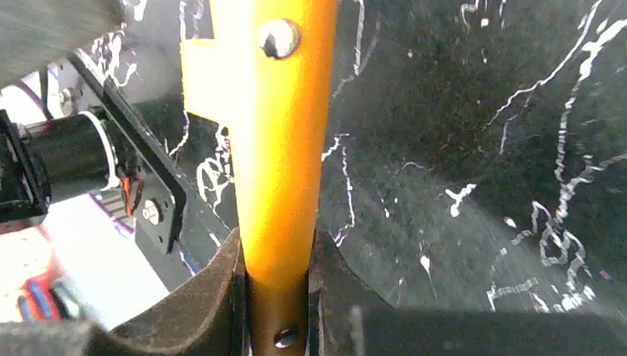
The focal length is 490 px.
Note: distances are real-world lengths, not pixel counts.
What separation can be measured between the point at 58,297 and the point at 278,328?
664mm

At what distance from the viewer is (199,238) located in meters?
0.34

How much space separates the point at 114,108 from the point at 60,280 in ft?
1.42

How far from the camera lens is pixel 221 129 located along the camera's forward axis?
0.28 meters

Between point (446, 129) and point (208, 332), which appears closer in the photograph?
point (208, 332)

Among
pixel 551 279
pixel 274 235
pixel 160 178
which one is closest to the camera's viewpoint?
pixel 274 235

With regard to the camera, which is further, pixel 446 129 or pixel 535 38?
pixel 446 129

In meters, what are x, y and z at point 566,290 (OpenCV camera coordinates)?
(0.083, 0.037, 0.159)

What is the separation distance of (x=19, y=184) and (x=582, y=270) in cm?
32.0

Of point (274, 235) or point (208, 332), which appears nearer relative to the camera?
point (208, 332)

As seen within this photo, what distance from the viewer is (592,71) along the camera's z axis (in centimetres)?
13.6

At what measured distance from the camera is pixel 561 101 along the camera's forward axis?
144 millimetres

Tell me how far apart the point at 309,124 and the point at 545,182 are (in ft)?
0.35

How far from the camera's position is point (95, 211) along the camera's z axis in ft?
1.59

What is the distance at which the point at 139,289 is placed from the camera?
45.9cm

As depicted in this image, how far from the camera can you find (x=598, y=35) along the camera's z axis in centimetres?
13.3

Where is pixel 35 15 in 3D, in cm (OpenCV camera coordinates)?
(-6.6, -3.8, 11.4)

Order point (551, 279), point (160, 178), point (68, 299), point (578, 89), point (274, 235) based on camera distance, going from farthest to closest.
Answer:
point (68, 299)
point (160, 178)
point (551, 279)
point (578, 89)
point (274, 235)

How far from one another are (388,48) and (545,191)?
0.245 feet

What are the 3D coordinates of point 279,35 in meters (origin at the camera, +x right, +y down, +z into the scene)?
(-0.005, -0.020, 0.068)

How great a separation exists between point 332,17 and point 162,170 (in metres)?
0.30

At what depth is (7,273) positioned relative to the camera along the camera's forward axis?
0.65 meters

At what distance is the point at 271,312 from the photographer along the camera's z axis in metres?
0.11
